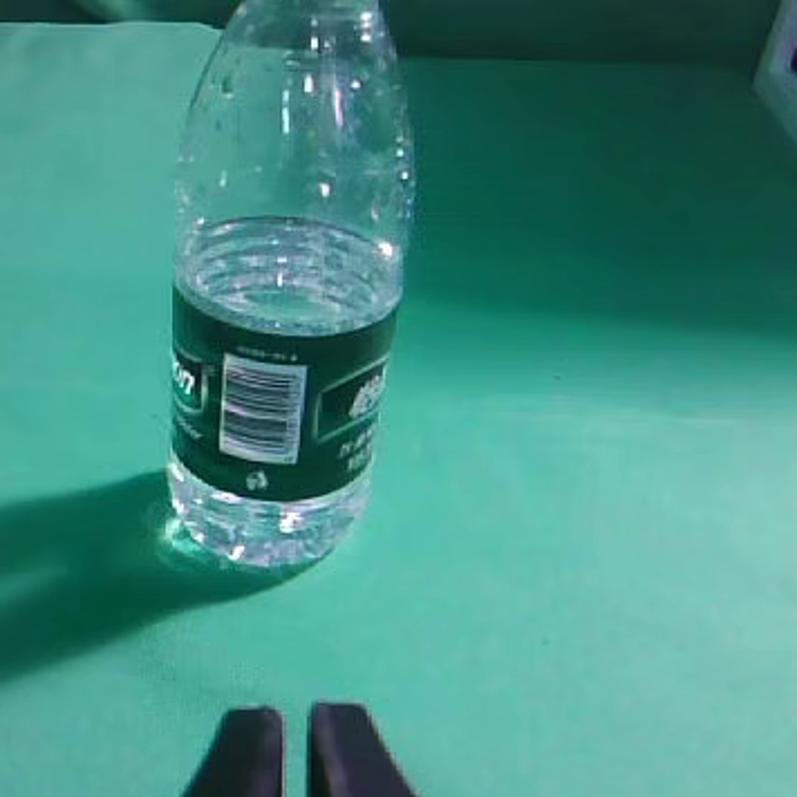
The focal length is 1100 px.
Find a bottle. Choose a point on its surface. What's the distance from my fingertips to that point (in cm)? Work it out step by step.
Where the fingertips would meet: pixel (302, 790), depth: about 12.0 cm
Bottle: pixel (294, 162), depth: about 24.5 cm
Forward = object depth - fingertip depth = 24.5 - 12.0 = 12.5 cm
Right of the fingertips: about 0.0 cm
Down from the fingertips: about -10.7 cm
Straight-line distance = sqrt(forward^2 + right^2 + down^2) = sqrt(12.5^2 + 0.0^2 + (-10.7)^2) = 16.5 cm
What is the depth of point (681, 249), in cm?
49.8
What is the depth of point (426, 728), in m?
0.28
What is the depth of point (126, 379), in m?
0.39
